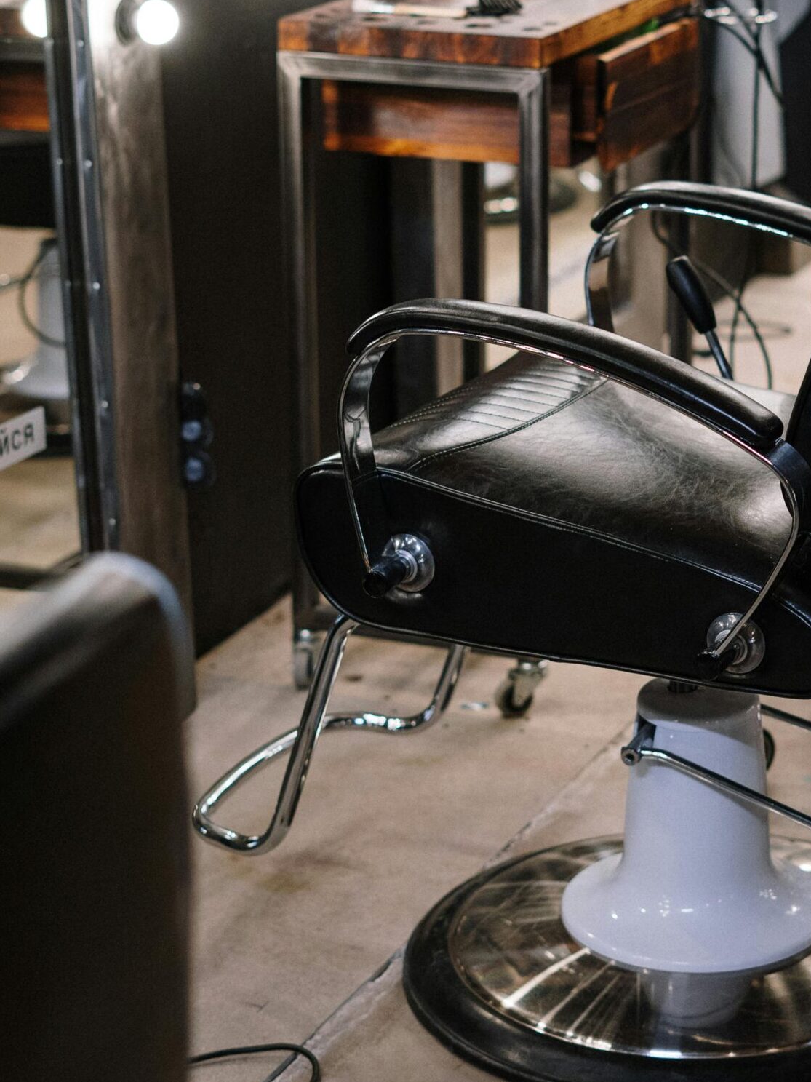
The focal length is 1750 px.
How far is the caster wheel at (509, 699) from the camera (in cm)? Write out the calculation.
Opposite edges: (495, 699), (533, 699)
Real size ≈ 5.3 cm
Size in pixels = 533 - 495 = 38 px
Distance from the camera = focal length × real size / size in pixels = 1750 × 5.3 / 38 = 244.1 cm
